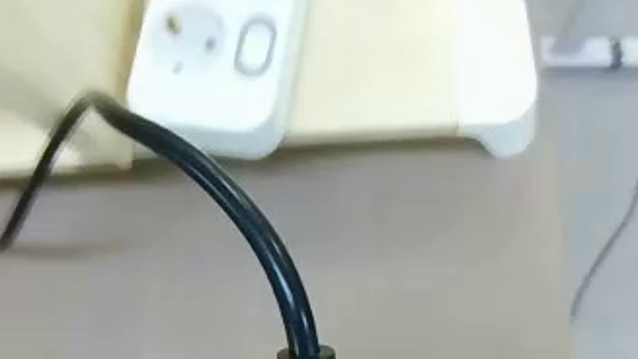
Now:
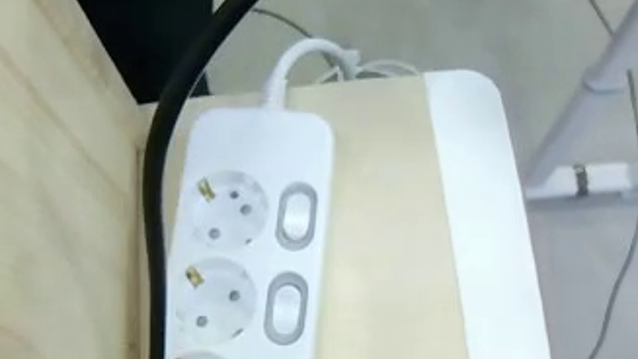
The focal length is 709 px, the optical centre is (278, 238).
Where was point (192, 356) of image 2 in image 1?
[181, 10]
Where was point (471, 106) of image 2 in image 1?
out of view
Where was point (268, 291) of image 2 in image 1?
out of view
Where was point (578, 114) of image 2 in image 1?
out of view
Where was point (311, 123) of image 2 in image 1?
out of view
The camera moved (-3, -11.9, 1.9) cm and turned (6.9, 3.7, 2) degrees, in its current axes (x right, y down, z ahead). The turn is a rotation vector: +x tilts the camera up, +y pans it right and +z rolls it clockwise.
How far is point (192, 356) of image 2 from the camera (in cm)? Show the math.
Same point in image 1: (181, 10)
Lens distortion: too large to triangulate
Estimated depth ≈ 30.4 cm
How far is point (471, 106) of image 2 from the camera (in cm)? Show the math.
Same point in image 1: out of view, so can't triangulate
Estimated depth ≈ 36.9 cm
